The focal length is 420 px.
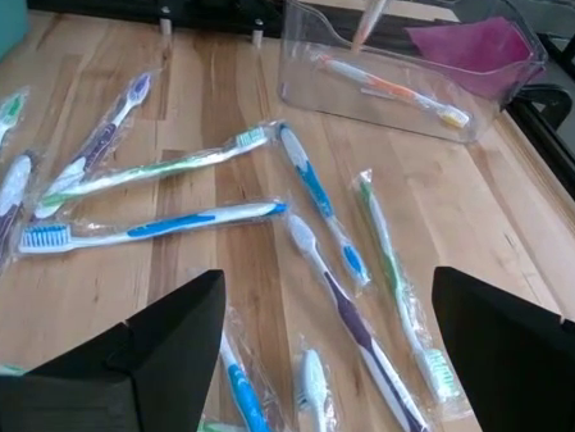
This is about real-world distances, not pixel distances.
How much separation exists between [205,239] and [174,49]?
0.266 m

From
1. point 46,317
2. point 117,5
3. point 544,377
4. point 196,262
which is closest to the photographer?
point 544,377

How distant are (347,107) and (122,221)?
252 mm

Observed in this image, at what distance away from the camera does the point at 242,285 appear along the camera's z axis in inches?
11.35

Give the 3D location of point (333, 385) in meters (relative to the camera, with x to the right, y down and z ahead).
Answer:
(0.029, 0.104, 0.255)

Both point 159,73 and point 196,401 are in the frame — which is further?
point 159,73

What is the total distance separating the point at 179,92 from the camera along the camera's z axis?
1.361 ft

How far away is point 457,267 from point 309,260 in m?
0.124

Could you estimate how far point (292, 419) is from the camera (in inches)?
9.37

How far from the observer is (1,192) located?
29.3 centimetres

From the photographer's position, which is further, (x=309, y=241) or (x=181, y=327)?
(x=309, y=241)

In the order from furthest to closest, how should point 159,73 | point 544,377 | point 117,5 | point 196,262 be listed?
point 117,5
point 159,73
point 196,262
point 544,377

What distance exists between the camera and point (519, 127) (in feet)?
1.621

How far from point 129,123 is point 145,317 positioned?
13.09 inches

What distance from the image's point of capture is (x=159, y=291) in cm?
27.4

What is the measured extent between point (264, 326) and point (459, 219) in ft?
0.682

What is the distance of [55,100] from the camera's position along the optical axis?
0.373 m

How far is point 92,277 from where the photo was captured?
27.2 centimetres

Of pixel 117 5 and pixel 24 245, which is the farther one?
pixel 117 5

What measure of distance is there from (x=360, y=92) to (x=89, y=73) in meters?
0.269

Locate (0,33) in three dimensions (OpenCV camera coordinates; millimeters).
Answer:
(-258, -164, 374)

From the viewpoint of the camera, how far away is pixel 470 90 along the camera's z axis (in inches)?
15.69

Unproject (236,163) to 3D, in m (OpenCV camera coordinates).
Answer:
(-0.044, -0.046, 0.365)
